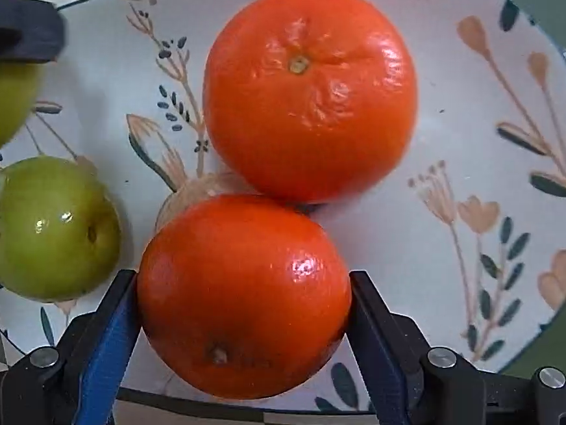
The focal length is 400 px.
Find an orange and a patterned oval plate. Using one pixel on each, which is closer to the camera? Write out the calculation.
Orange: pixel (310, 78), depth: about 9.5 cm
Patterned oval plate: pixel (469, 239), depth: about 12.5 cm
Compare the depths: 9.5 < 12.5
Closer to the camera: orange
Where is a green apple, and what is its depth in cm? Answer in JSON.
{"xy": [47, 231], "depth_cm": 12.5}
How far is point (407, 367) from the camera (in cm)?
6.9
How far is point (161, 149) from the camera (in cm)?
15.8
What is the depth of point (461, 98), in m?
0.12
